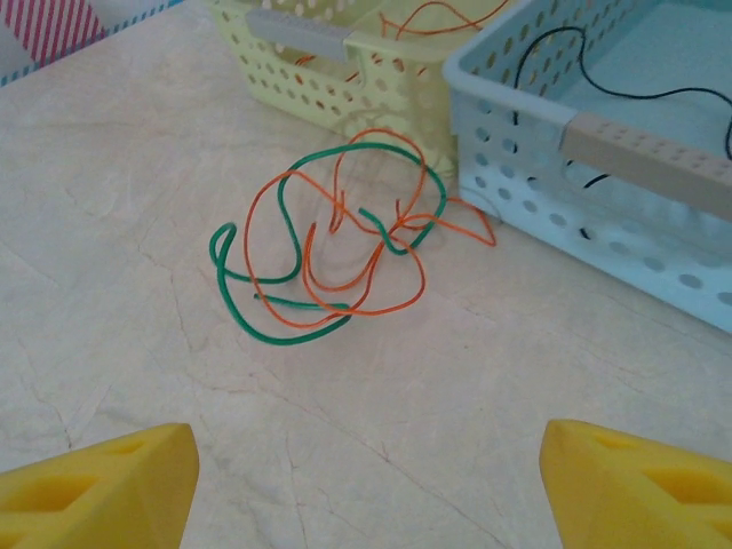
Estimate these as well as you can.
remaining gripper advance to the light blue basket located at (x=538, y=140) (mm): 119
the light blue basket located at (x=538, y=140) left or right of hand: right
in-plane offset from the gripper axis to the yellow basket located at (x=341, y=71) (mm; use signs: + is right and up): (-14, 64)
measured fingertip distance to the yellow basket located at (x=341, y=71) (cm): 23
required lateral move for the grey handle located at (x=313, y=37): left
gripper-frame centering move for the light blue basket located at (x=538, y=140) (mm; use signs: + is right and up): (70, 42)
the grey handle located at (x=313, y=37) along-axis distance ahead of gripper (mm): 201
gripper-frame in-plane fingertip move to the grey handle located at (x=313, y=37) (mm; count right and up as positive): (-27, 82)
